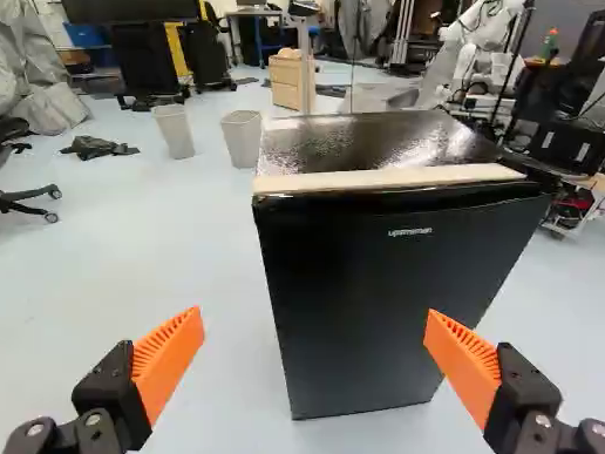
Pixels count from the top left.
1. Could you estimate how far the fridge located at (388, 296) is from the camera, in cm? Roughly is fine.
approx. 53cm
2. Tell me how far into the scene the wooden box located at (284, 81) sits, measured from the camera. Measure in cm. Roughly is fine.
approx. 376cm
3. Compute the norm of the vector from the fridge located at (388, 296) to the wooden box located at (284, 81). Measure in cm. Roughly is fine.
approx. 380cm
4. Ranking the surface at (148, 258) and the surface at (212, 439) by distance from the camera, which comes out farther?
the surface at (148, 258)
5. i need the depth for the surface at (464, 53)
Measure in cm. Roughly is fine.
approx. 213cm
